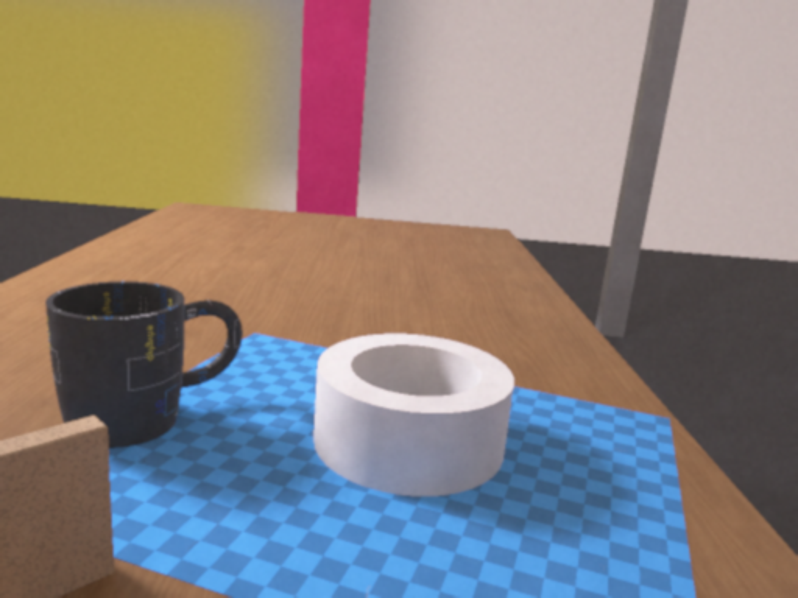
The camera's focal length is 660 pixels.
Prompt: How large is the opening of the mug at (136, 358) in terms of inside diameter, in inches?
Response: 2.6

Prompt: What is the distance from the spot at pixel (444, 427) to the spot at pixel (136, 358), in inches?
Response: 6.5

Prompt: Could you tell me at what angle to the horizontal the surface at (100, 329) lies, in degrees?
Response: 90

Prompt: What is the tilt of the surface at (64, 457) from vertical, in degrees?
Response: 0

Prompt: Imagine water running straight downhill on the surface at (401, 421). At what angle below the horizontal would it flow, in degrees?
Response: 90

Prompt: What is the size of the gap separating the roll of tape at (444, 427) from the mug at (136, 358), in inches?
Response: 2.5

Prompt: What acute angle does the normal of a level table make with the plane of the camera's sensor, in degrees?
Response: 17

